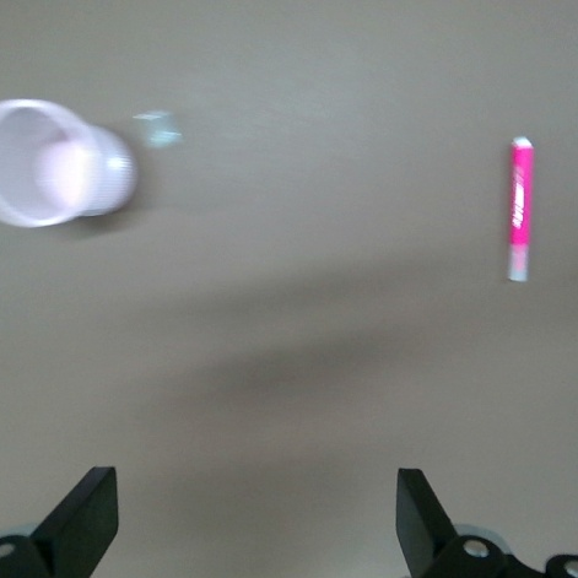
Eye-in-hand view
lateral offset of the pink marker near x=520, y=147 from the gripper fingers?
223 mm right.
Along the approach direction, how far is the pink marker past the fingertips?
285 mm.
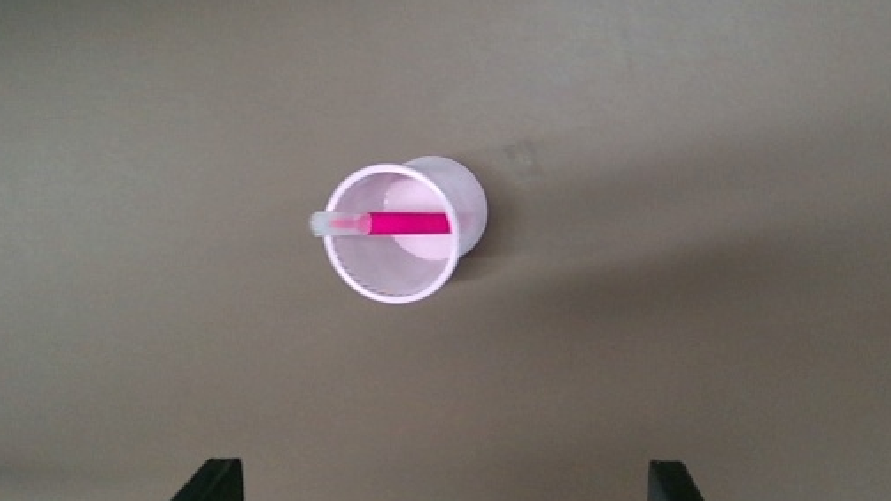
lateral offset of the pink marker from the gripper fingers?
95 mm left.
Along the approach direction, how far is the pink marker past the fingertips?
263 mm.
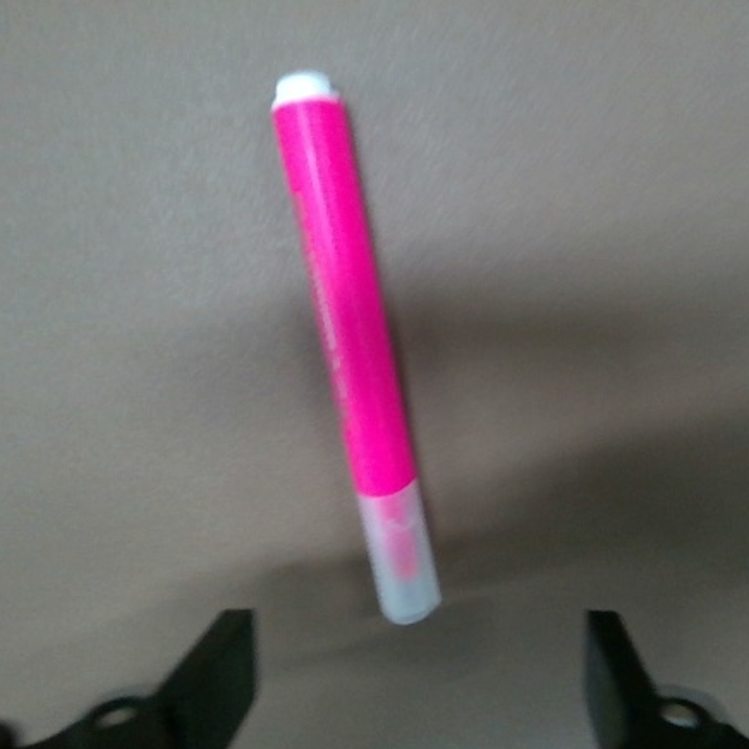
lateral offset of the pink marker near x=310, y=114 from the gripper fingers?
23 mm left.
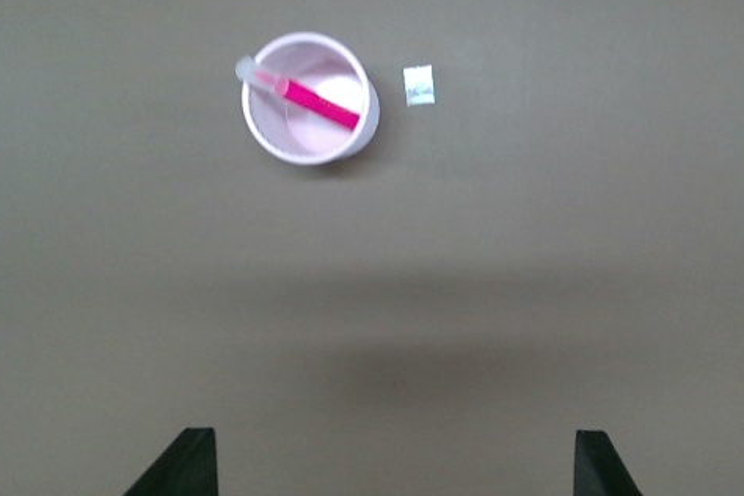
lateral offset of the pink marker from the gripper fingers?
117 mm left.
